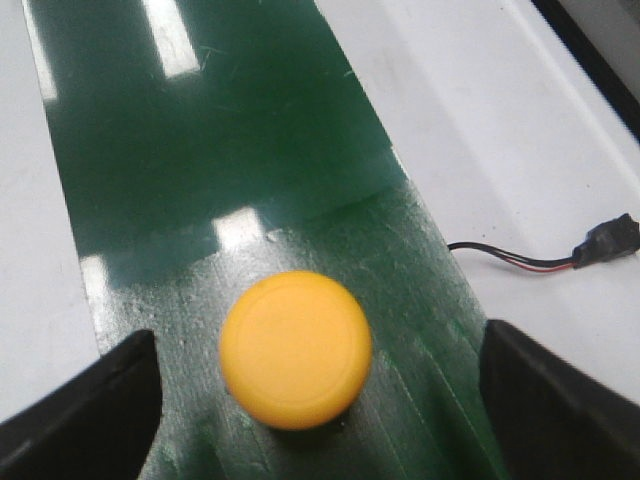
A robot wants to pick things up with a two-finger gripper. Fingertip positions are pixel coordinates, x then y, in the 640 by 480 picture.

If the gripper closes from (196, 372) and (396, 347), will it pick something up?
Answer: Yes

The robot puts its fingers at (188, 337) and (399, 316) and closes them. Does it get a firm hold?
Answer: Yes

